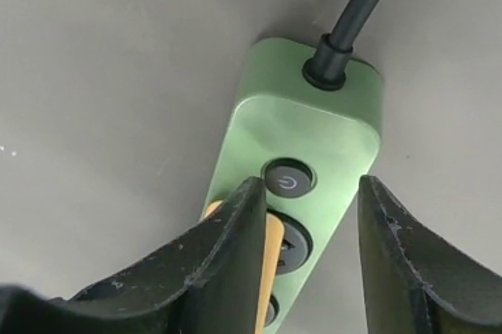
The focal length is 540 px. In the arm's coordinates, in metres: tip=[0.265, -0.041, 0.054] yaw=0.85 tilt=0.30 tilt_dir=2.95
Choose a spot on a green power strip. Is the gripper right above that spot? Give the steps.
Green power strip: at (302, 137)
Where the gripper would land: (319, 151)
Error right in the image ≈ -0.005 m
Error up in the image ≈ 0.005 m
Image right, in the arm's axes = (cos(yaw), sin(yaw)) = (cos(0.85), sin(0.85)) = (0.660, 0.751)
Image up, in the arm's axes = (-sin(yaw), cos(yaw)) = (-0.751, 0.660)
Move = error right × image right + error up × image up = -0.005 × (0.660, 0.751) + 0.005 × (-0.751, 0.660) = (-0.007, 0.000) m
Goal = tip + move = (0.265, -0.041) + (-0.007, 0.000) = (0.258, -0.041) m
Distance to move = √((-0.007)² + 0.000²) = 0.007 m
Lined up (within 0.02 m)? 0.007 < 0.02, so yes
